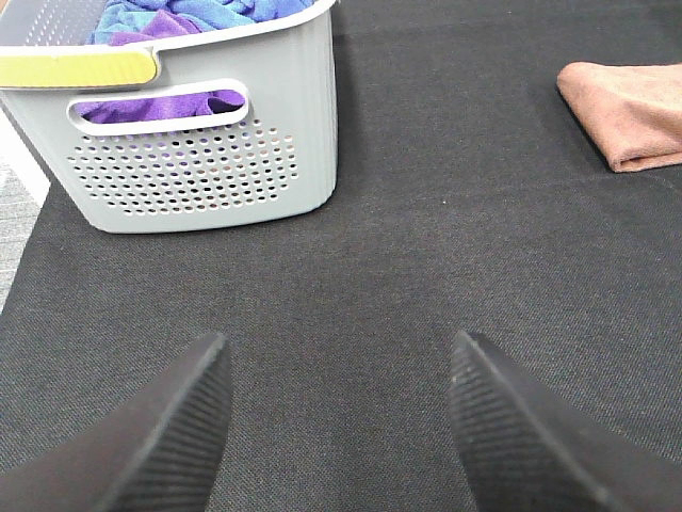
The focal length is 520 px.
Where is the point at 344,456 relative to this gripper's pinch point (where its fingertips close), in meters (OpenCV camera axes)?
(0.004, 0.110, 0.215)

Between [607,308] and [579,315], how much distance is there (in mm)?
23

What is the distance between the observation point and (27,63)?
12.30 inches

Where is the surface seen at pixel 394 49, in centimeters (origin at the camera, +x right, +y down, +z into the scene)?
(6.7, -21.9, 63.3)

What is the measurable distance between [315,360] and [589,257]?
0.235 m

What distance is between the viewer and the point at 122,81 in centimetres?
32.3

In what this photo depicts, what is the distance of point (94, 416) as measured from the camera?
1.180 feet

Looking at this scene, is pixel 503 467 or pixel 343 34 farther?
pixel 343 34

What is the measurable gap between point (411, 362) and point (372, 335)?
1.37 inches

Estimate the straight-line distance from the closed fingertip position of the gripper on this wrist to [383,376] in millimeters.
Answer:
259

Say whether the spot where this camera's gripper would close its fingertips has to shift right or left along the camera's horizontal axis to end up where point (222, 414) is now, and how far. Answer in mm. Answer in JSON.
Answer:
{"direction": "left", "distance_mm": 25}

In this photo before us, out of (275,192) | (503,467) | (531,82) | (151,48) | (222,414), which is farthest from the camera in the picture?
(531,82)

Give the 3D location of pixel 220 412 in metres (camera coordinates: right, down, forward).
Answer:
(-0.025, 0.038, 0.111)

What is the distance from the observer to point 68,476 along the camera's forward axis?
0.066 m

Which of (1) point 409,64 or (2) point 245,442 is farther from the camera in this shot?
(1) point 409,64

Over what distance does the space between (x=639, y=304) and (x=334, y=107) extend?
28.2 centimetres

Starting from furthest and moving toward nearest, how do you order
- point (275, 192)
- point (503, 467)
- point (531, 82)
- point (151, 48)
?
point (531, 82), point (275, 192), point (151, 48), point (503, 467)

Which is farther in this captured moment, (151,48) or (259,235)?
(259,235)

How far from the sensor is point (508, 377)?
3.76 inches

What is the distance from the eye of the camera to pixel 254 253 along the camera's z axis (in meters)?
0.444

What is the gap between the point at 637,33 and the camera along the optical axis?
63.3 centimetres

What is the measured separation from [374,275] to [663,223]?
0.249m

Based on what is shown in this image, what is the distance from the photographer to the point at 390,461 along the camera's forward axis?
0.333 metres

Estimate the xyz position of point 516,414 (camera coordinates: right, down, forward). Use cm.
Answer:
(2.8, 2.9, 8.5)

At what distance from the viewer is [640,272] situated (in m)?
0.416

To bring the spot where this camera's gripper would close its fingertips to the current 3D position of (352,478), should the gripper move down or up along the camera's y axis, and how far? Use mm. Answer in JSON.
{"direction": "down", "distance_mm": 120}

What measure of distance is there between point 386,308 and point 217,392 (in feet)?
0.996
